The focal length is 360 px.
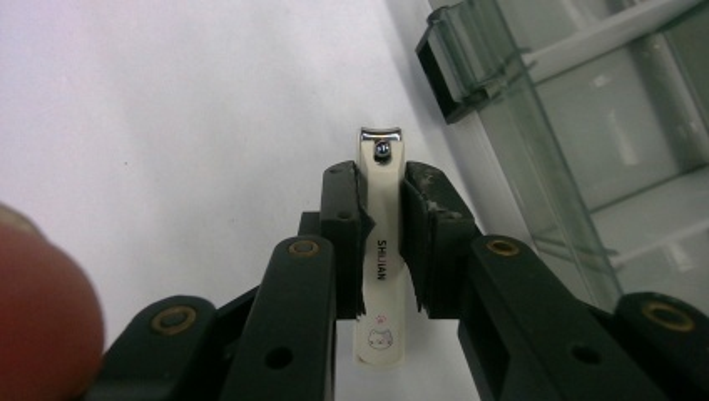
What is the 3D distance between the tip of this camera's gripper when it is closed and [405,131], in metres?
0.032

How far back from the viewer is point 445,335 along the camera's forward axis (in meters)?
0.122

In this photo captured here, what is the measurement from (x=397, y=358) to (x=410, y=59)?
0.094 meters

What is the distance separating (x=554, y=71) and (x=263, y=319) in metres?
0.107

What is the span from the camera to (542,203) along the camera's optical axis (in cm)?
11.5

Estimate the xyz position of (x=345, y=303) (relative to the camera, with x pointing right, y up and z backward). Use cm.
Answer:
(-0.2, -2.3, -8.1)

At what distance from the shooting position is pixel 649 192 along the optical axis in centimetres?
11.7

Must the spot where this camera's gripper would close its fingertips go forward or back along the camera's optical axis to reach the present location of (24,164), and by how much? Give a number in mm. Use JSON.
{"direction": "forward", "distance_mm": 18}

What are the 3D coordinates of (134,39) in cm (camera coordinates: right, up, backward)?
(-7.8, 5.7, -12.8)

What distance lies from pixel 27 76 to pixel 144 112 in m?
0.046

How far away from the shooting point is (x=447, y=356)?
0.122 meters

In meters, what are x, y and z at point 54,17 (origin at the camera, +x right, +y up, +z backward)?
(-0.107, 0.065, -0.129)

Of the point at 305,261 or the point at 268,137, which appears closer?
the point at 305,261

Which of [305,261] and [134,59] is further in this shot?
[134,59]

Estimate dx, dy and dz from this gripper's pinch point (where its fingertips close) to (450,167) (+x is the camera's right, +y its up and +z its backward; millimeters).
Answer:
(23, 17, -9)

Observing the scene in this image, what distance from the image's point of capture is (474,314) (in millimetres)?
75

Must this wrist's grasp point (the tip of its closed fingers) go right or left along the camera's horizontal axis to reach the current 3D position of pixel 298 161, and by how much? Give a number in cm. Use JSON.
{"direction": "left", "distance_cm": 2.8}

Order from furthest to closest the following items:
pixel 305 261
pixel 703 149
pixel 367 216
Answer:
pixel 703 149
pixel 367 216
pixel 305 261

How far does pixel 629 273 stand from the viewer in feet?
0.385

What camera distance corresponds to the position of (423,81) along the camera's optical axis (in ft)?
0.399

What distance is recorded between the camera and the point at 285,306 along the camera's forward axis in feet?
0.194

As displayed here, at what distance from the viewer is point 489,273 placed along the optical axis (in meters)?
0.067

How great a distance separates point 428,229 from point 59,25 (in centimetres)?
14.8

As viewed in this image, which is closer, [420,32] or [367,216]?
[367,216]

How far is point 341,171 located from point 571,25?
9.2cm

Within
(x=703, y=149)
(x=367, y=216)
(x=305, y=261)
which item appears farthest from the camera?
(x=703, y=149)
